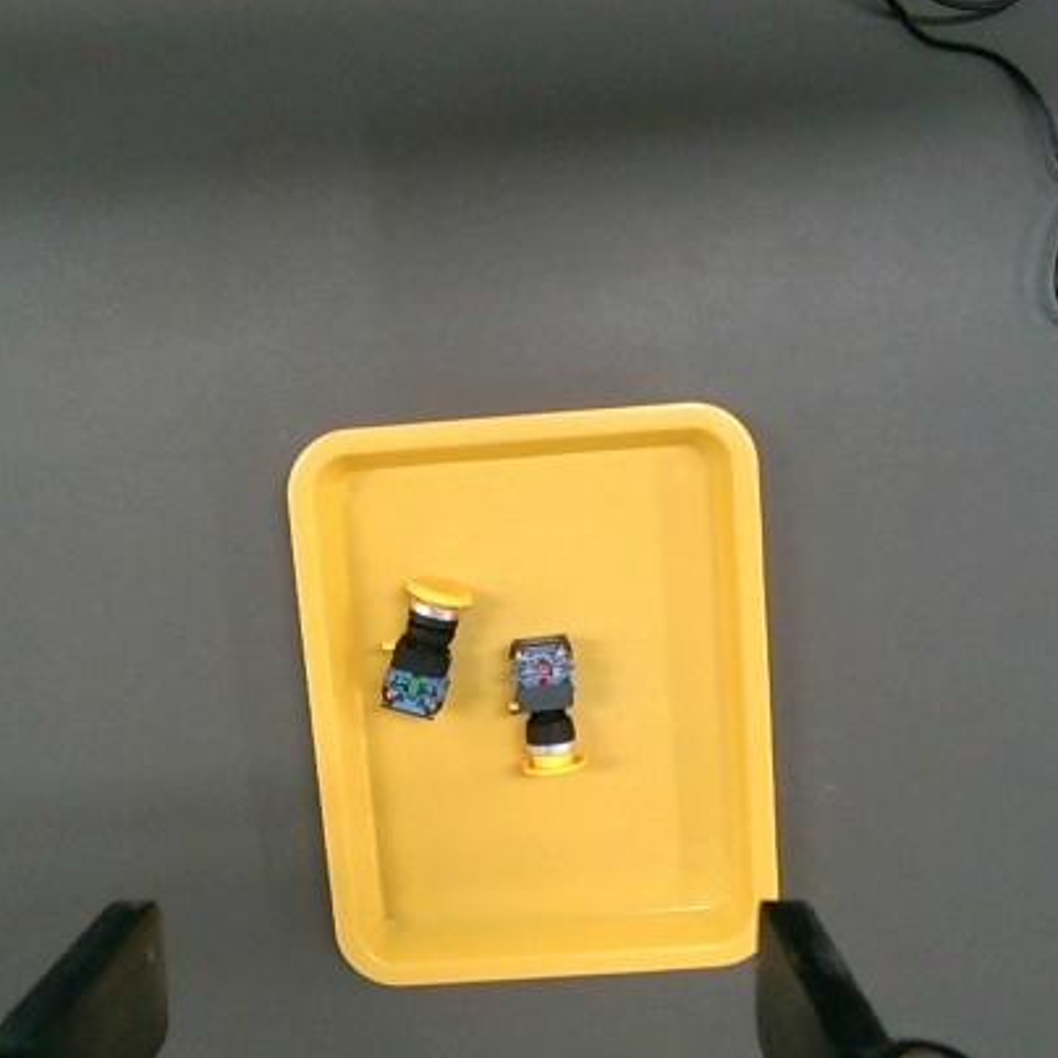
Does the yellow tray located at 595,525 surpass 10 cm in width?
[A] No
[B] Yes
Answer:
[B]
